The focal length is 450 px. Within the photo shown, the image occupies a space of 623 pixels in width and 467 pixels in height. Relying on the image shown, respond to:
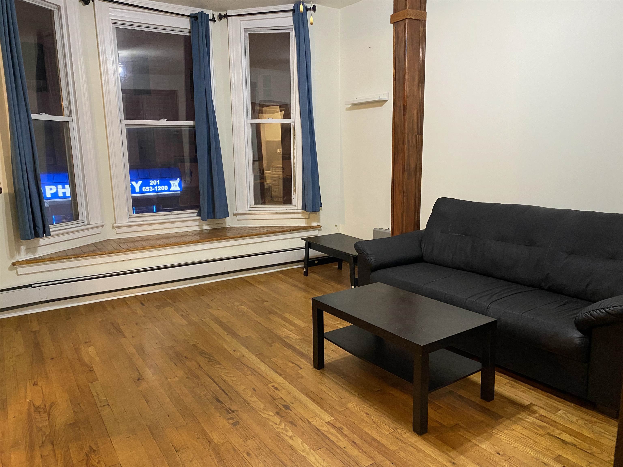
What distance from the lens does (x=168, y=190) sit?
189 inches

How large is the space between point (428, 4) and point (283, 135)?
1.97 m

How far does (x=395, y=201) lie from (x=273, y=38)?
2.29 meters

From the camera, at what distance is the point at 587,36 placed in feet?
9.57

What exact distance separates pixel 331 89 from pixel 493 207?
258 cm

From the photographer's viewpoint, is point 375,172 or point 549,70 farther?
point 375,172

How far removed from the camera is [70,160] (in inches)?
163

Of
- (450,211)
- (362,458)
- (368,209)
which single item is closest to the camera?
(362,458)

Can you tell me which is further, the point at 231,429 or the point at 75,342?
the point at 75,342

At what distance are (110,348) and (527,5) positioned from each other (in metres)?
3.78

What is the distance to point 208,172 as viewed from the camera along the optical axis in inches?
184

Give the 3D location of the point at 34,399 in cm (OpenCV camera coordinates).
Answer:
(-149, 89, 242)

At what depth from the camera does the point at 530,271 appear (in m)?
2.84

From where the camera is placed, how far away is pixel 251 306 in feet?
12.5

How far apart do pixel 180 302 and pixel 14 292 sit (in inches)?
50.4

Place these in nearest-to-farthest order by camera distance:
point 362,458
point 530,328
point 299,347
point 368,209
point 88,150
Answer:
point 362,458 → point 530,328 → point 299,347 → point 88,150 → point 368,209

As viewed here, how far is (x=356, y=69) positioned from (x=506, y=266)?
2889mm

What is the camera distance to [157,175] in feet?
15.5

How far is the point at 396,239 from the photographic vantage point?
358cm

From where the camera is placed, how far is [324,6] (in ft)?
16.1

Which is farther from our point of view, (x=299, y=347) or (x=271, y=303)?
(x=271, y=303)

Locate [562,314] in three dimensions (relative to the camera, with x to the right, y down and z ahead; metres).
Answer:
(1.28, 0.42, 2.30)

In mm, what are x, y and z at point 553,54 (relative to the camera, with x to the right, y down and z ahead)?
(1677, -1239, 3117)
